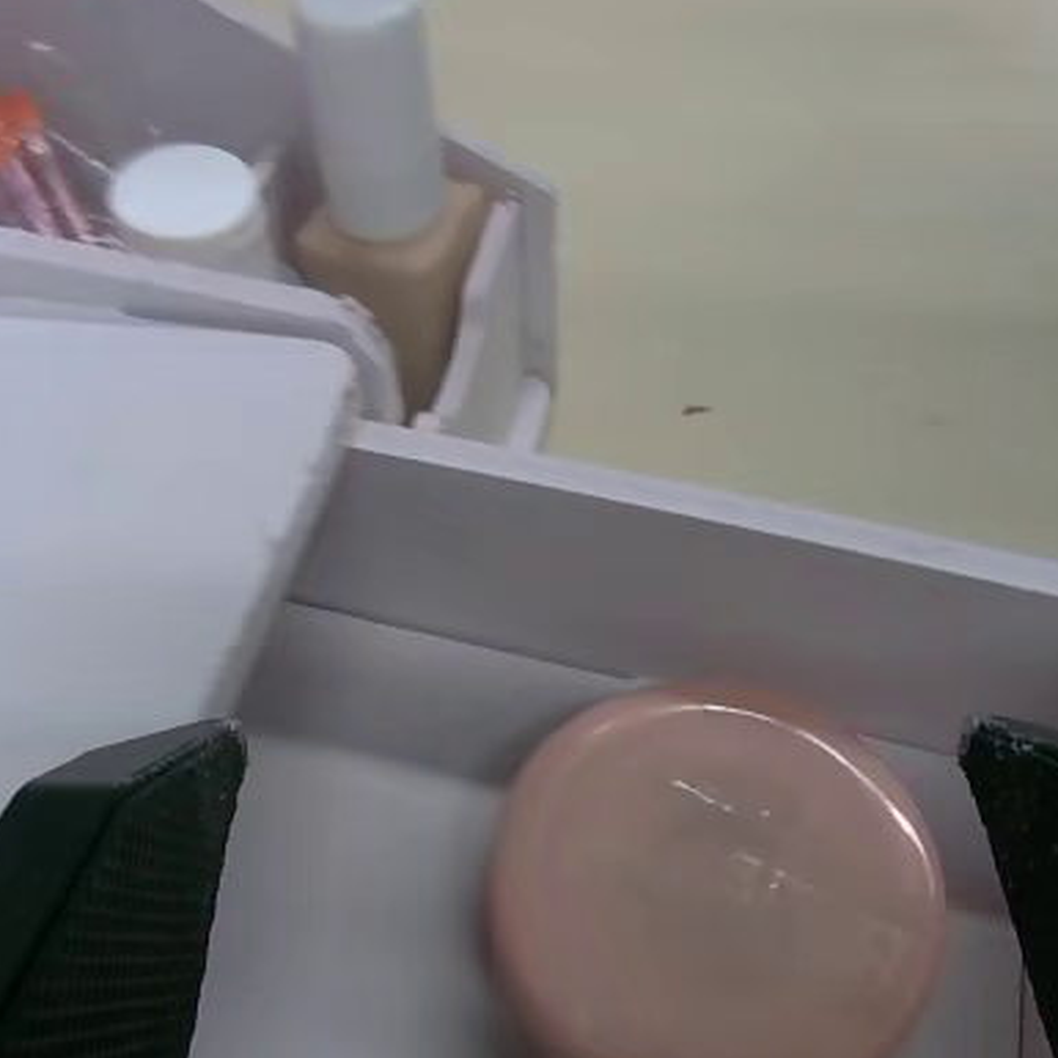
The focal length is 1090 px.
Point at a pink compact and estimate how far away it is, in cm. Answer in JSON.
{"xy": [715, 891], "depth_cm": 12.5}
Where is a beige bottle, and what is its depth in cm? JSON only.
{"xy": [391, 234], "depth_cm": 20.9}
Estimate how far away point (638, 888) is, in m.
0.126
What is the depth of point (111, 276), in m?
0.140
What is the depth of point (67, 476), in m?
0.122
